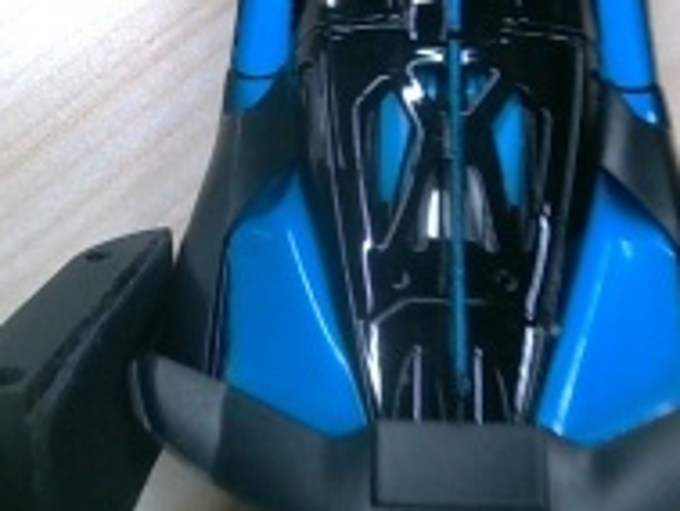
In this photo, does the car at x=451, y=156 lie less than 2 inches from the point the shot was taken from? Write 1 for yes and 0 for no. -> 0
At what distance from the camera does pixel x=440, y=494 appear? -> 7.8 centimetres
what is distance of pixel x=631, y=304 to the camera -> 8.9 centimetres
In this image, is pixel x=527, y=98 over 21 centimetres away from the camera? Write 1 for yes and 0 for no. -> 0
